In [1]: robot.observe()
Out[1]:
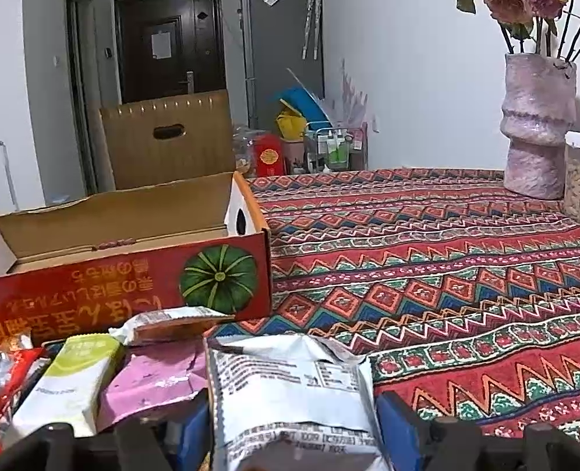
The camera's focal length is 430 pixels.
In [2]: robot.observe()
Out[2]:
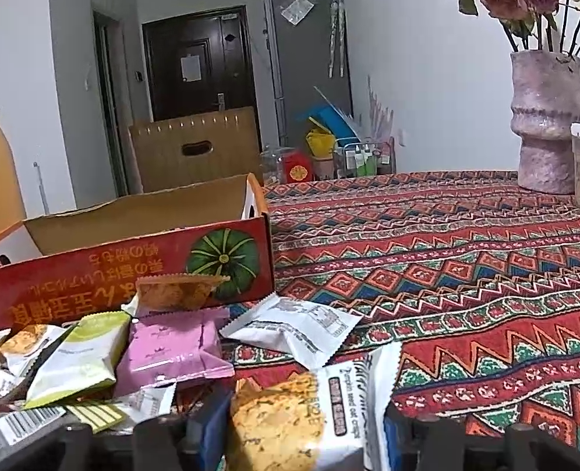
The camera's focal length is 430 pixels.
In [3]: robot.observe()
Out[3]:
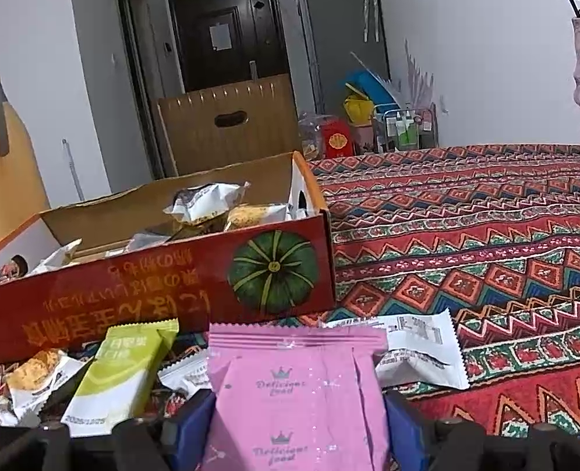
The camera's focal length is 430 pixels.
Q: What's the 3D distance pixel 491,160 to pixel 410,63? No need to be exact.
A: 190 cm.
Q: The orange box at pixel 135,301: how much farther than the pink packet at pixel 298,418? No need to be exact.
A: 16 cm.
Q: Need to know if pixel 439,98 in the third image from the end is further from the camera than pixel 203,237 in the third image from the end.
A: Yes.
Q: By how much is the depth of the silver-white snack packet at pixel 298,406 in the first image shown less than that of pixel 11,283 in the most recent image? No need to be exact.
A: 16 cm.
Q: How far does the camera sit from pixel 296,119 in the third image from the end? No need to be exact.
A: 270 cm.
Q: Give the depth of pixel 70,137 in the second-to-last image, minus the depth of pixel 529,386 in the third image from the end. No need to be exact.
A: 251 cm.
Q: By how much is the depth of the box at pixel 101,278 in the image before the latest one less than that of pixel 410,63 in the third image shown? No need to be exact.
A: 195 cm.
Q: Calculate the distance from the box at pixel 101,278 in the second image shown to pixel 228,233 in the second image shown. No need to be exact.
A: 11 cm.
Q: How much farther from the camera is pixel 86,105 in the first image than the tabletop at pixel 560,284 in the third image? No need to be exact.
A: 337 cm.
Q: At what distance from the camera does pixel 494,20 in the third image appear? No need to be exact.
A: 114 cm.
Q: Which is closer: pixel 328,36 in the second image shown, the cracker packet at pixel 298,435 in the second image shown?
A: The cracker packet at pixel 298,435 in the second image shown.
